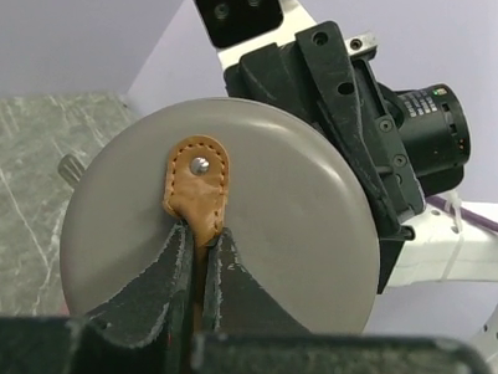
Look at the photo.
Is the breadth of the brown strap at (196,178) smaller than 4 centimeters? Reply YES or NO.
YES.

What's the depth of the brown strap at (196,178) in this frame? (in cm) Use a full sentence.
Relative to the camera, the brown strap at (196,178) sits at a depth of 15 centimeters.

